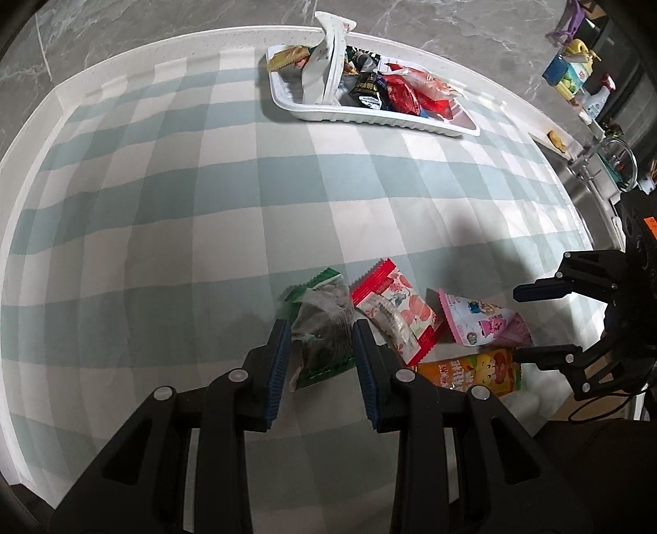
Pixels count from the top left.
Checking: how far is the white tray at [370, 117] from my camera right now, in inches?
9 in
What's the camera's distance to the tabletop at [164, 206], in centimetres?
17 cm
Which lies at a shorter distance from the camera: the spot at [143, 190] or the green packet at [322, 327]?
the green packet at [322, 327]
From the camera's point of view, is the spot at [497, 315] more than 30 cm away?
no
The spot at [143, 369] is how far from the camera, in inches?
5 in
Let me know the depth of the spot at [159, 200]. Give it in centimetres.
17 cm
